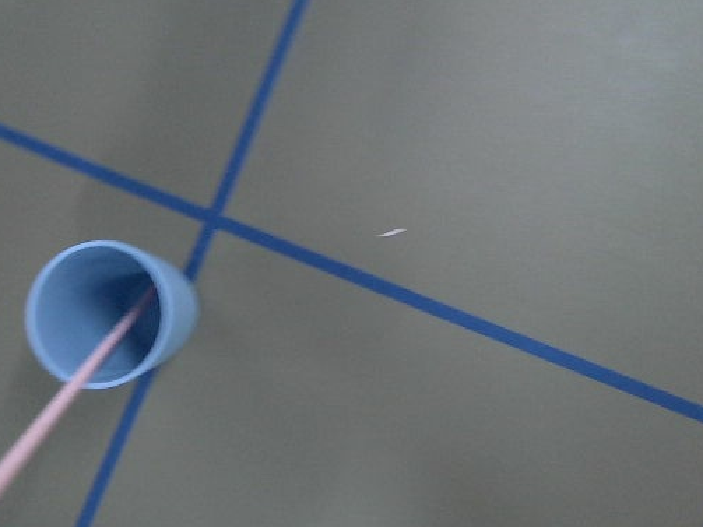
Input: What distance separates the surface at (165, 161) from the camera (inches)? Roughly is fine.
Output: The depth is 18 inches.
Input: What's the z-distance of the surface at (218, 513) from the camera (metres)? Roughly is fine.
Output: Estimated at 0.44 metres.
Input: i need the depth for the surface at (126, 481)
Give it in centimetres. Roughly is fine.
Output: The camera is 44 centimetres from the surface at (126, 481).
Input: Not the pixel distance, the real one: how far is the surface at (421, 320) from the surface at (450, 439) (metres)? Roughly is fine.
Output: Looks like 0.08 metres.
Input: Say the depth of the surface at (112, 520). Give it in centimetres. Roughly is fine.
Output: Depth: 44 centimetres.
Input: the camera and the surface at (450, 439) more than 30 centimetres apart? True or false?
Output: true
